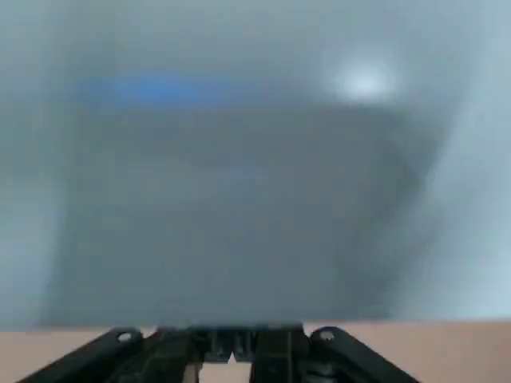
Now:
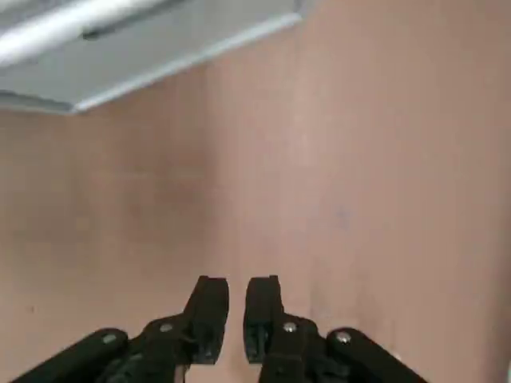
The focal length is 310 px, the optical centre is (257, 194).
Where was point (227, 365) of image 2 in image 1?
out of view
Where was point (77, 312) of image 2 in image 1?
[40, 360]
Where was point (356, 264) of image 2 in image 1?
out of view
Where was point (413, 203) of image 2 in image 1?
[413, 366]
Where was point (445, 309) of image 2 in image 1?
out of view
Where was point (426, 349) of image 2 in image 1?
out of view
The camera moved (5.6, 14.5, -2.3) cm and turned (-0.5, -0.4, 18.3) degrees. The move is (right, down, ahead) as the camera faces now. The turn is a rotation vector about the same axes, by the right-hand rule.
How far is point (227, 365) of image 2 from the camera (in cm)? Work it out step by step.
In image 1: out of view, so can't triangulate
Depth ~ 50.1 cm
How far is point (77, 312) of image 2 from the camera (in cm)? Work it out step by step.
In image 1: (40, 360)
Lens distortion: small
With the camera's turn undone = (40, 360) rotated by (0.5, 0.4, -18.3) degrees = (106, 415)
Disparity in y = 415 - 312 = 103 px
Pixels from centre = 415 - 194 = 221 px
Depth = (focal length * move down - pixels from centre * move ahead) / disparity = (310 * 14.5 - 221 * (-2.3)) / 103 = (4495 - (-508.3)) / 103 = 5003.3 / 103 = 48.6 cm
